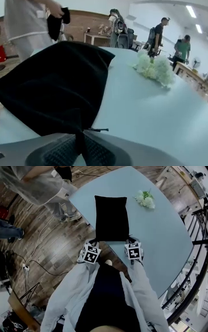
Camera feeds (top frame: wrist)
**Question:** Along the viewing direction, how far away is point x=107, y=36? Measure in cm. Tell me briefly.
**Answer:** In this image, the depth of point x=107, y=36 is roughly 247.1 cm.

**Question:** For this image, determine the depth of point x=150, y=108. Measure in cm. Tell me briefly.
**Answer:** Point x=150, y=108 appears at a camera distance of 18.8 cm.

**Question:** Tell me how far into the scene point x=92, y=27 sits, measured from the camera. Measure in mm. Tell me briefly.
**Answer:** In this image, the depth of point x=92, y=27 is roughly 2643 mm.

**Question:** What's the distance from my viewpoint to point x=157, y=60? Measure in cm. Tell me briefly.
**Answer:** Point x=157, y=60 has a depth from the camera of 30.6 cm.

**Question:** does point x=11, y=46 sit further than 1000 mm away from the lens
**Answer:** yep

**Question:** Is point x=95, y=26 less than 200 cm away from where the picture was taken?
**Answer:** nope

